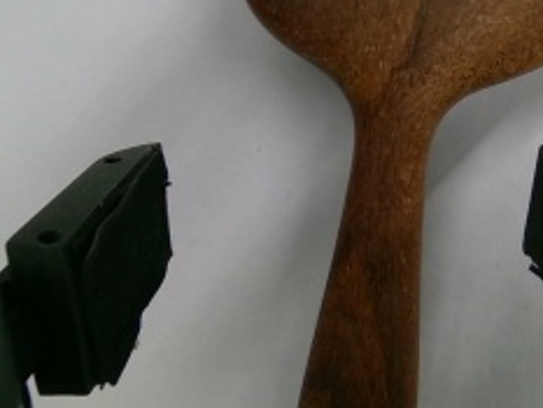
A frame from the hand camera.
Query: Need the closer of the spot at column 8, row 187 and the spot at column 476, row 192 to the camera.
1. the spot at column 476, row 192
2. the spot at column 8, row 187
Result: 1.
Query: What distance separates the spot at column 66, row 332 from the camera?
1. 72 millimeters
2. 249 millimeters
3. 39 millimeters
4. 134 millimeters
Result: 1.
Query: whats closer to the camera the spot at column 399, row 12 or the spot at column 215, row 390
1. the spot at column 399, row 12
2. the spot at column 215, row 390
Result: 1.
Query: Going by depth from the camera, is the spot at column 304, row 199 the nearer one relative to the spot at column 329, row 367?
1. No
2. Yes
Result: 1.
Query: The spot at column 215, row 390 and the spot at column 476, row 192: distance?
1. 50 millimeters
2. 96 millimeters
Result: 2.
